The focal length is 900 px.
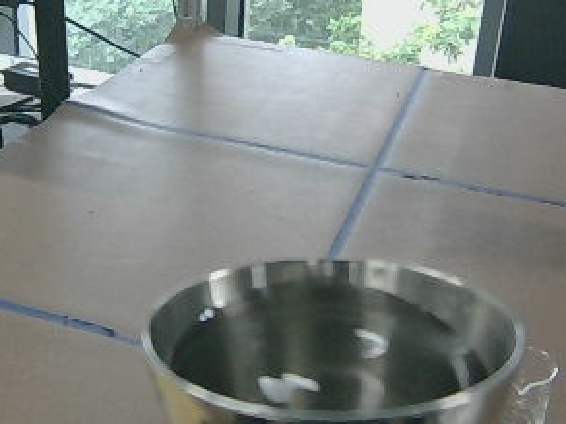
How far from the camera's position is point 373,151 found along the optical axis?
3.514 feet

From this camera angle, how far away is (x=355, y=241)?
2.881ft

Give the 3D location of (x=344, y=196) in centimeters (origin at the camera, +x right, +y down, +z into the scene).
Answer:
(6.5, -1.7, 96.1)

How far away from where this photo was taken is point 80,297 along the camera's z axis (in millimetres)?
757

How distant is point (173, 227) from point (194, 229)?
0.068 feet

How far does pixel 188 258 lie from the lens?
0.82m

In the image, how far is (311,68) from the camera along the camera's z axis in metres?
1.33

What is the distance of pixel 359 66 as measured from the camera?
1.36m

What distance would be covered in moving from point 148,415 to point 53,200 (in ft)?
1.10

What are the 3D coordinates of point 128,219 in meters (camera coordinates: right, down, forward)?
(-0.151, 0.007, 0.880)

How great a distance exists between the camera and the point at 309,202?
3.101 ft

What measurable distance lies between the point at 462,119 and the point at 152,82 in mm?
422

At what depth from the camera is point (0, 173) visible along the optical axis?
37.17 inches

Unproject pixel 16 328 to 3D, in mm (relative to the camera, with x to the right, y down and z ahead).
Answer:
(-210, 91, 711)

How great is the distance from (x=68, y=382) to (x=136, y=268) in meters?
0.16

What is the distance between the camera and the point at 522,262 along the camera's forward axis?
87.0 centimetres

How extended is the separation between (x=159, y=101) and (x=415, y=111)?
341 mm
